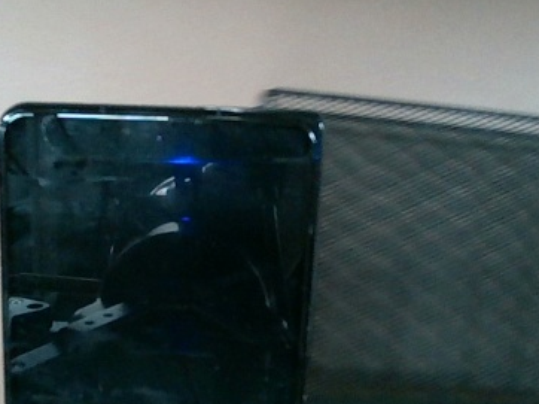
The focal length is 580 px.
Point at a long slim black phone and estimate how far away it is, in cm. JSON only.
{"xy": [158, 227], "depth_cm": 12.9}
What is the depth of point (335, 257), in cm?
36.4
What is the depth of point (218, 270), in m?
0.131
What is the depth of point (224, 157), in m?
0.127
